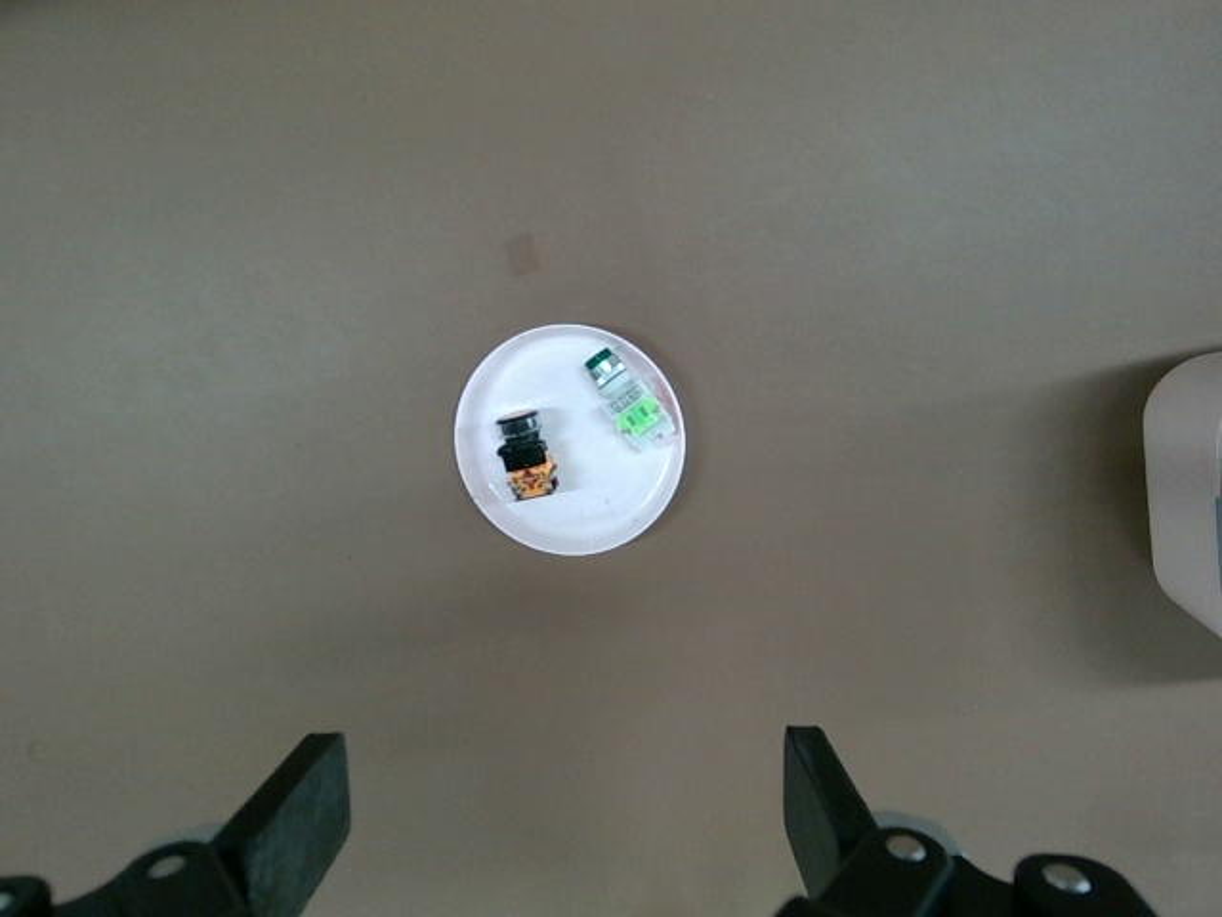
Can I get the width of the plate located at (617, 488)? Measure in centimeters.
18.3 centimeters
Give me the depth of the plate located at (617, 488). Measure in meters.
0.596 meters
